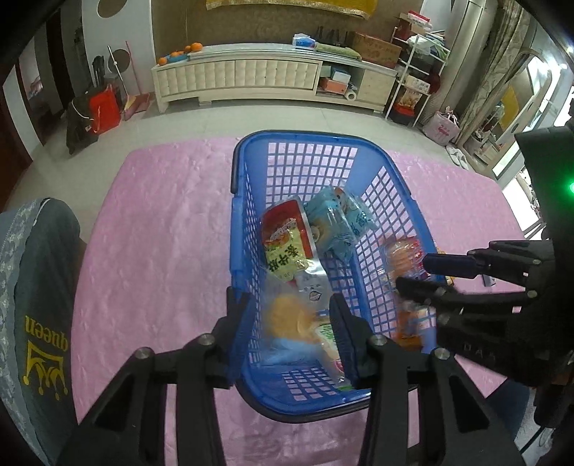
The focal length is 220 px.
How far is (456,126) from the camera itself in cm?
122.4

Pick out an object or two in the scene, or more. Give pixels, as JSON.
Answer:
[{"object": "blue basket", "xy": [247, 215]}]

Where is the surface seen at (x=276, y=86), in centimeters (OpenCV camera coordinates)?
(-9.5, -102.4, 121.0)

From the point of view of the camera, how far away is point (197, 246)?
280mm

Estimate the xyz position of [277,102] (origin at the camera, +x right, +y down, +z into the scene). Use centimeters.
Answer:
(-9.3, -95.4, 131.2)

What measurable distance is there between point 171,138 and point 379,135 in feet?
4.301

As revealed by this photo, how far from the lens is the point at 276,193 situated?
28.1 cm

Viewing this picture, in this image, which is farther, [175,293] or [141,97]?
[141,97]

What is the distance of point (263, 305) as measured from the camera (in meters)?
0.234

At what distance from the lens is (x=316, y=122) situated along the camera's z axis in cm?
123.4

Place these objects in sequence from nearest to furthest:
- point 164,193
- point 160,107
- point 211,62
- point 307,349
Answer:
1. point 307,349
2. point 164,193
3. point 211,62
4. point 160,107

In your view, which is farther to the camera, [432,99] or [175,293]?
[432,99]

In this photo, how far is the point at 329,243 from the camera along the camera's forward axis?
246mm

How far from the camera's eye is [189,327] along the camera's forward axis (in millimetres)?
227

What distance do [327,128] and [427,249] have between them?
1.262 meters

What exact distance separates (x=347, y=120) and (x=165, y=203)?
1372mm

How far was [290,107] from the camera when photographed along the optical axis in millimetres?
1294

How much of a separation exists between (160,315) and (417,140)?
1825 millimetres
